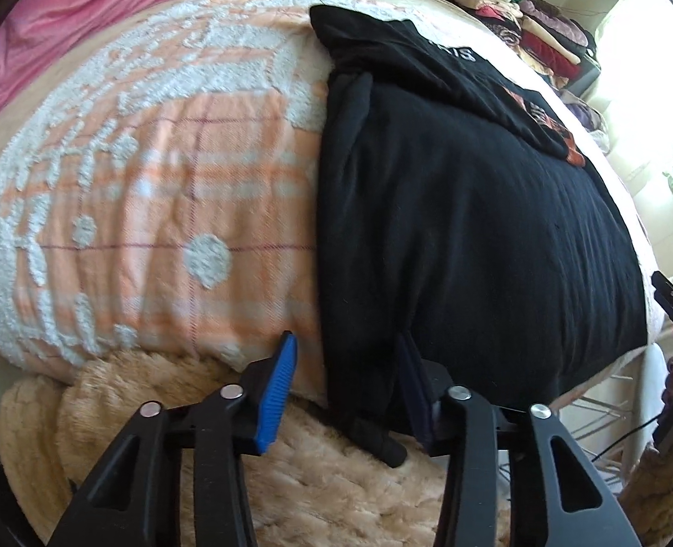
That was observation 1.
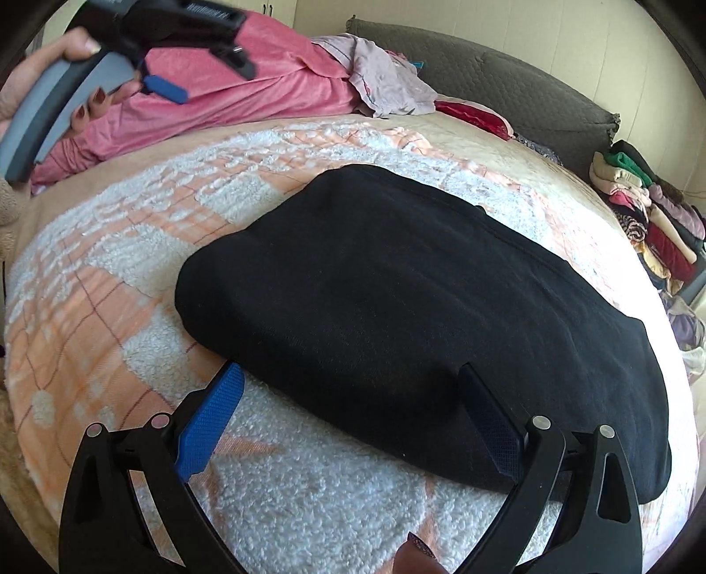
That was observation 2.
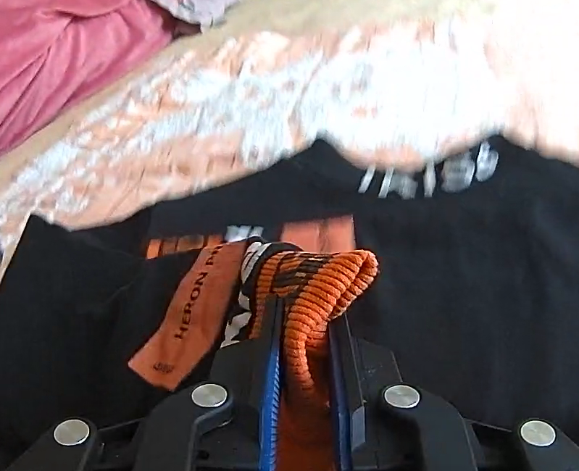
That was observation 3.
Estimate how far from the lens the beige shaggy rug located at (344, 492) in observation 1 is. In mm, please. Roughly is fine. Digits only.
102
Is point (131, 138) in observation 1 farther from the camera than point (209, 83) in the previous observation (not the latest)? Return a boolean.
False
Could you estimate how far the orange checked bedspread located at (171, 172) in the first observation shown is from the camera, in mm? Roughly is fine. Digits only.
118
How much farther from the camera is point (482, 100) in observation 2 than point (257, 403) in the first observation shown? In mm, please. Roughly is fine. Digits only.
1263
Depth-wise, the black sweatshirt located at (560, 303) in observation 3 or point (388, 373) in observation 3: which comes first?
point (388, 373) in observation 3
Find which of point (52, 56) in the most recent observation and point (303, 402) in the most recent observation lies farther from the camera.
point (52, 56) in the most recent observation
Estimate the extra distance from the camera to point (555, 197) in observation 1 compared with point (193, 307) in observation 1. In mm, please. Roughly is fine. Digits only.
66
